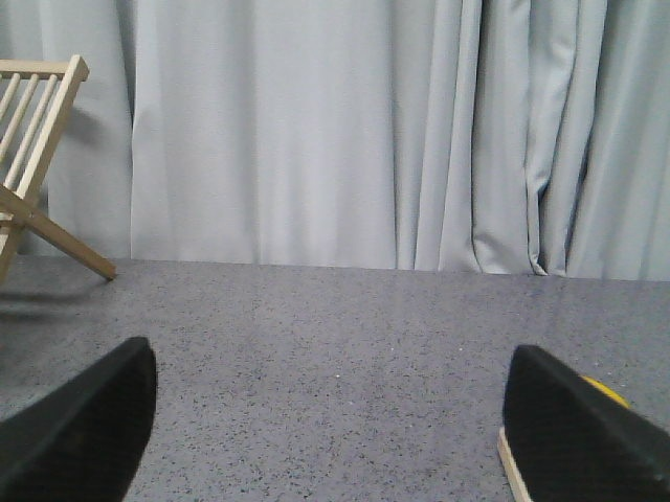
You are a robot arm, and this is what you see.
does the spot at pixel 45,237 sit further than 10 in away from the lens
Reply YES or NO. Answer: YES.
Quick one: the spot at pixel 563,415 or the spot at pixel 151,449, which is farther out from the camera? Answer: The spot at pixel 151,449.
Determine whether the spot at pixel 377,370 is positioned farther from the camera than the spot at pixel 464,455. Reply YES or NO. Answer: YES.
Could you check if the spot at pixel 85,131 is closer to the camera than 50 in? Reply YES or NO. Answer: YES.
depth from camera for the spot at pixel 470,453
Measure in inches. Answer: 15.9 in.
